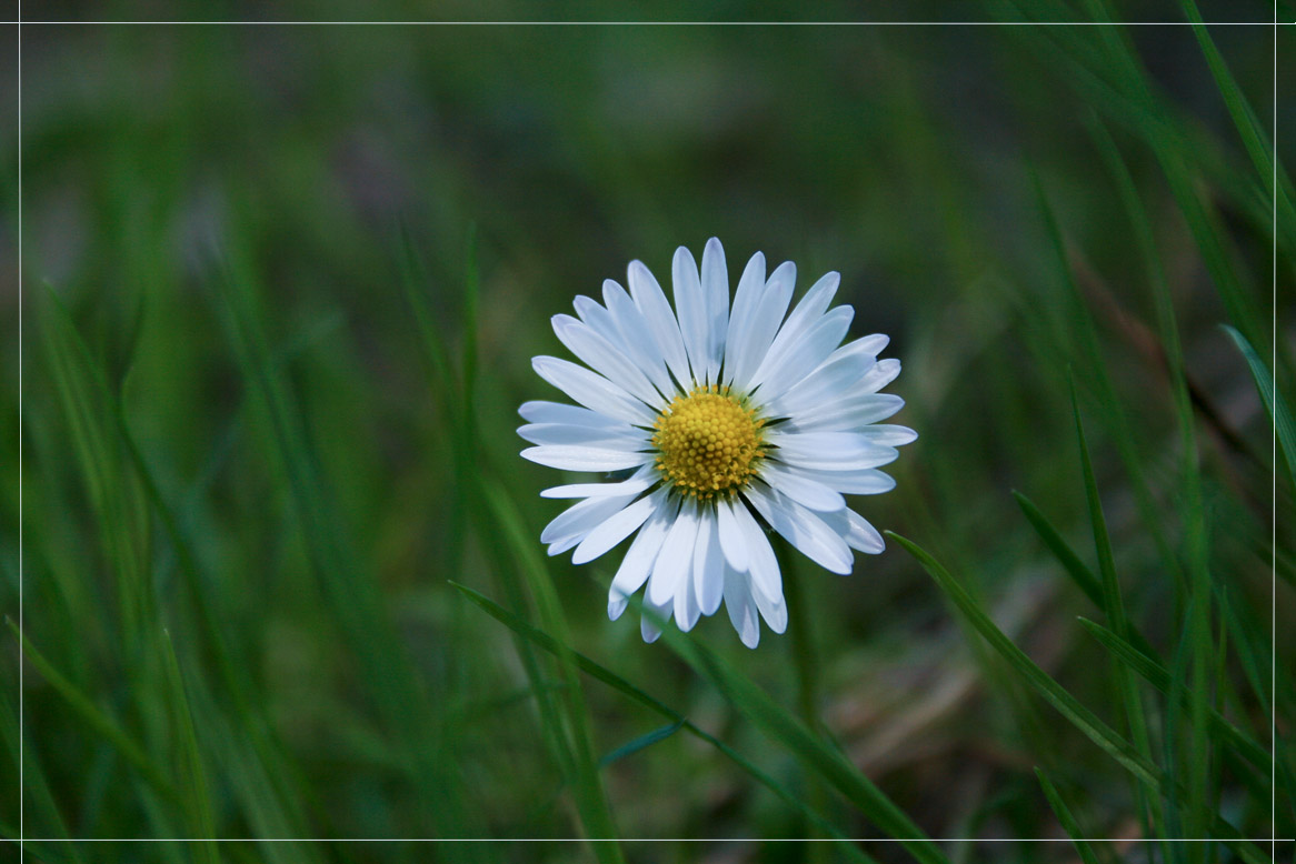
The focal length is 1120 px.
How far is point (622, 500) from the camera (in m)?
0.068
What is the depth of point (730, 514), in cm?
6.6
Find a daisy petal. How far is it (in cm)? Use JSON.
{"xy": [715, 305], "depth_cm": 6.7}
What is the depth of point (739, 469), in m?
0.067
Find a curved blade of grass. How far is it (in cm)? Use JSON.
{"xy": [1188, 496], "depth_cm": 6.7}
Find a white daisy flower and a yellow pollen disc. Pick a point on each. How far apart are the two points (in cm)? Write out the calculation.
White daisy flower: at (716, 436), depth ≈ 6.7 cm
Yellow pollen disc: at (708, 442), depth ≈ 6.7 cm
Difference in the image plane ≈ 0.1 cm
Depth difference = 6.7 - 6.7 = 0.0 cm
Distance = √(difference in the image plane² + depth difference²) = √(0.1² + 0.0²) = 0.1 cm
